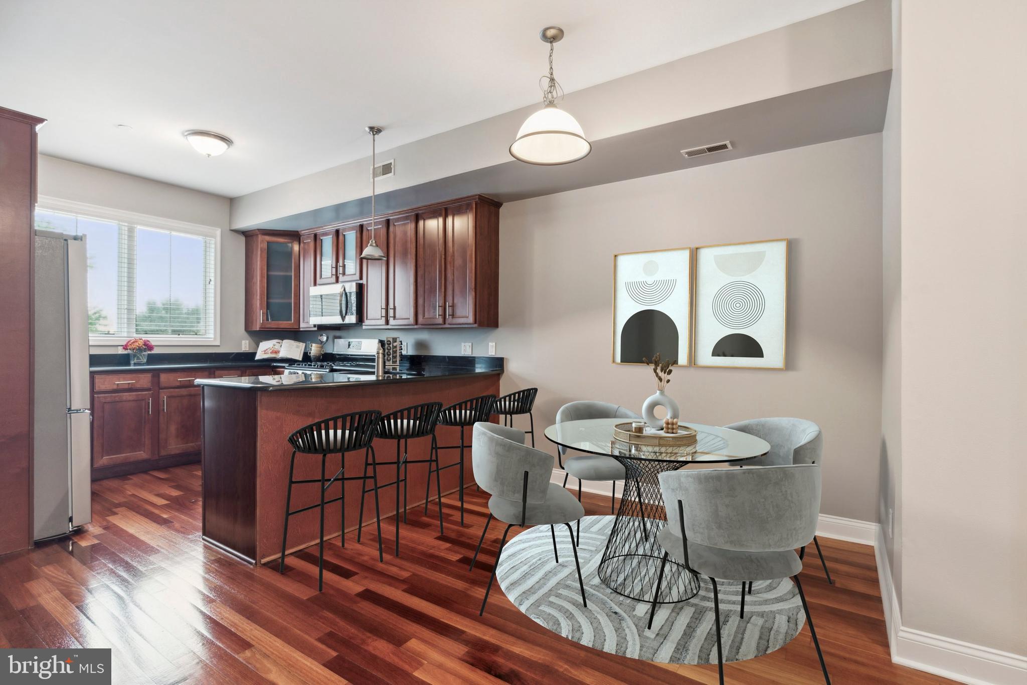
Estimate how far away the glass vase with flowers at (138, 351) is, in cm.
480.5
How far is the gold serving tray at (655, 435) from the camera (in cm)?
234.8
